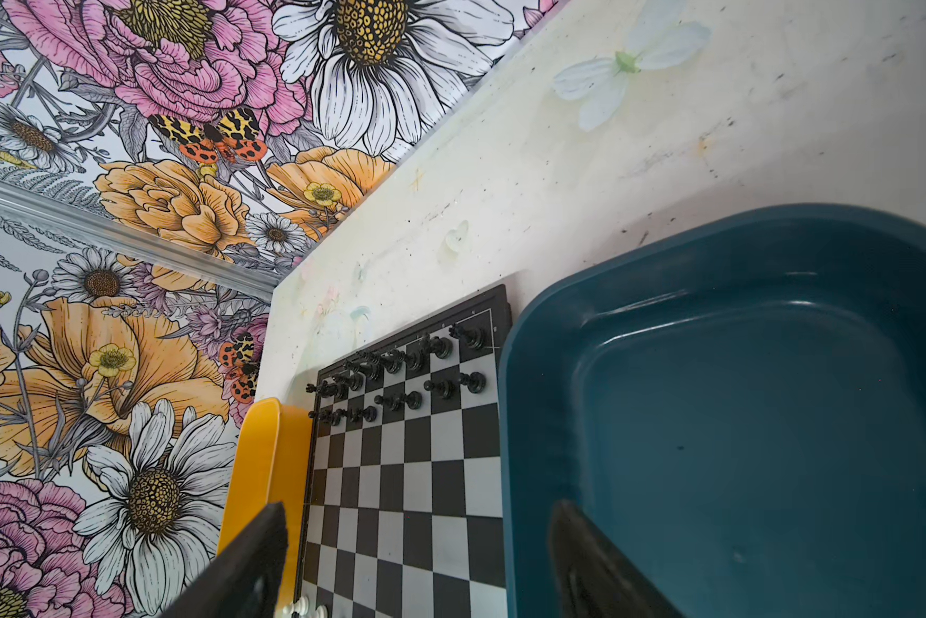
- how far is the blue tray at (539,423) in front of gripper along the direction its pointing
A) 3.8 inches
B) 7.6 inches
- A
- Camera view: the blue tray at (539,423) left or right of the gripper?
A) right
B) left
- A
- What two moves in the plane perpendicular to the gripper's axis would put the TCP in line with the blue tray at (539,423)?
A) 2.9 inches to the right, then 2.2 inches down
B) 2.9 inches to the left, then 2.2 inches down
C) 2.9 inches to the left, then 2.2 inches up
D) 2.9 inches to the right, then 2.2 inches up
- A
